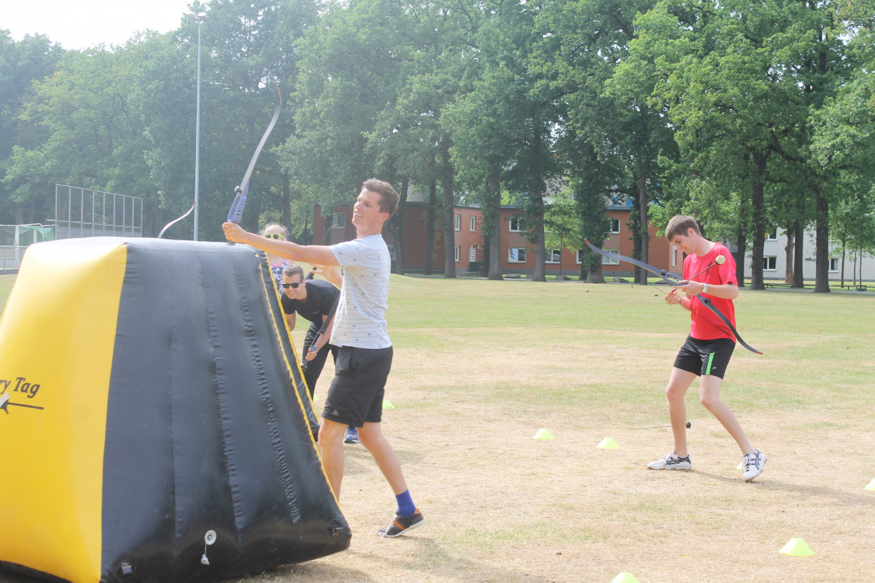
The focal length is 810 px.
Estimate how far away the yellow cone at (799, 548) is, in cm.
450.8
